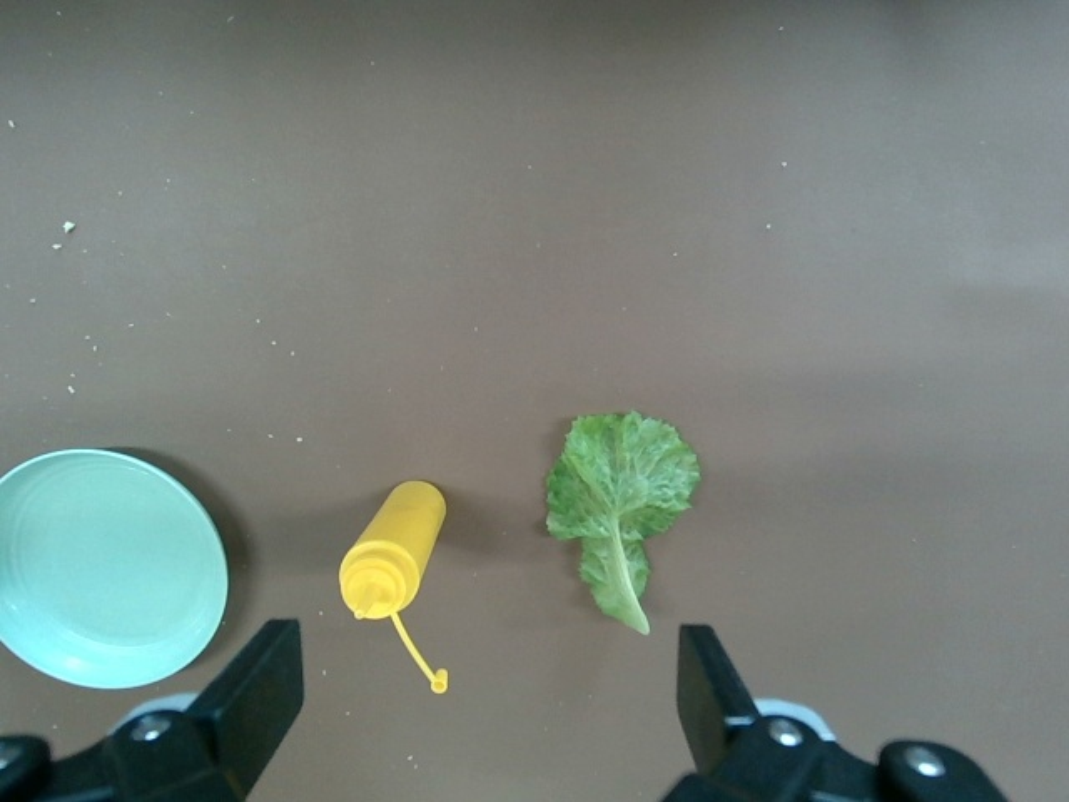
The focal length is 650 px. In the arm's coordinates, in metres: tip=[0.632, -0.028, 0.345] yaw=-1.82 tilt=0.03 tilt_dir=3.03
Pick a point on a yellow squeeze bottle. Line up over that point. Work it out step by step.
Yellow squeeze bottle: at (379, 572)
Going straight down, the gripper lands at: (518, 416)
Gap right in the picture ≈ -0.077 m
Gap up in the picture ≈ -0.065 m
Picture right, in the arm's axes = (cos(yaw), sin(yaw)) = (cos(-1.82), sin(-1.82)) = (-0.247, -0.969)
Picture up, in the arm's axes = (-sin(yaw), cos(yaw)) = (0.969, -0.247)
Move = gap right · picture right + gap up · picture up = -0.077 · (-0.247, -0.969) + (-0.065) · (0.969, -0.247) = (-0.044, 0.091) m
Goal = tip + move = (0.632, -0.028) + (-0.044, 0.091) = (0.588, 0.063) m
Distance to move = √((-0.044)² + 0.091²) = 0.101 m
Lined up to begin with (within 0.02 m)? 0.101 ≥ 0.02, so no
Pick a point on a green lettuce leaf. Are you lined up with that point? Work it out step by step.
Green lettuce leaf: at (625, 475)
Going straight down, the gripper lands at: (518, 416)
Gap right in the picture ≈ 0.081 m
Gap up in the picture ≈ -0.044 m
Picture right, in the arm's axes = (cos(yaw), sin(yaw)) = (cos(-1.82), sin(-1.82)) = (-0.247, -0.969)
Picture up, in the arm's axes = (-sin(yaw), cos(yaw)) = (0.969, -0.247)
Move = gap right · picture right + gap up · picture up = 0.081 · (-0.247, -0.969) + (-0.044) · (0.969, -0.247) = (-0.063, -0.068) m
Goal = tip + move = (0.632, -0.028) + (-0.063, -0.068) = (0.569, -0.096) m
Distance to move = √((-0.063)² + (-0.068)²) = 0.093 m
Lined up (within 0.02 m)? 0.093 ≥ 0.02, so no
